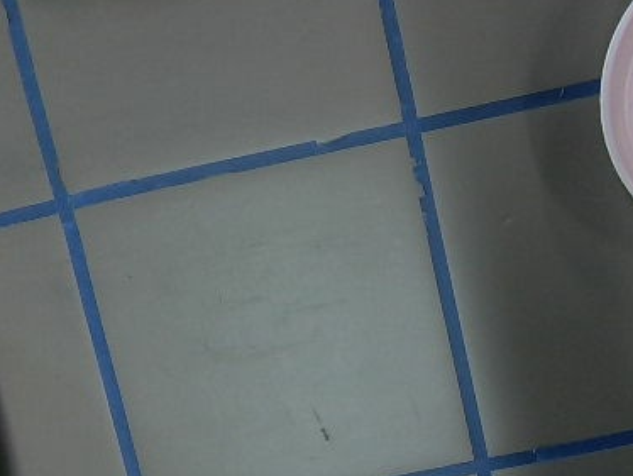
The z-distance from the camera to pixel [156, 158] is 0.55 metres.
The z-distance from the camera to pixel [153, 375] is 0.57 metres.
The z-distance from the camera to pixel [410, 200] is 0.53 metres.
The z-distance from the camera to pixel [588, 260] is 0.51 metres.
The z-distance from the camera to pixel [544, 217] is 0.51 metres.
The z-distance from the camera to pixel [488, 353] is 0.53 metres.
